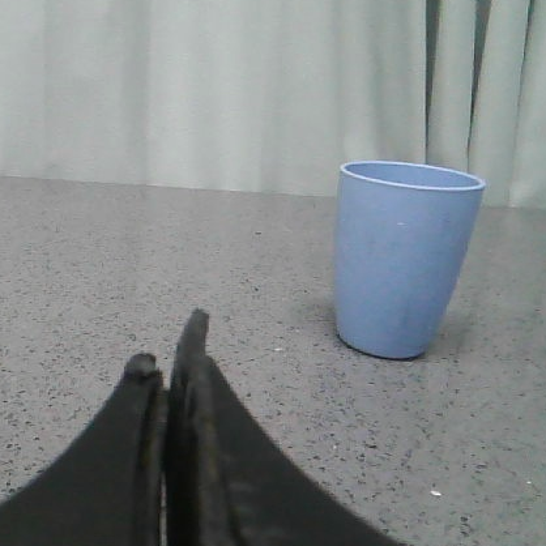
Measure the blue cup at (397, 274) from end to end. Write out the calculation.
Real size: about 12.2 cm
Opposite edges: (386, 358), (414, 163)
Apparent size = sqrt((414 - 386)^2 + (358 - 163)^2) = 197 px
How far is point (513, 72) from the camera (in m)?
0.755
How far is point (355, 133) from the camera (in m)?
0.769
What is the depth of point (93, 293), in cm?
44.8
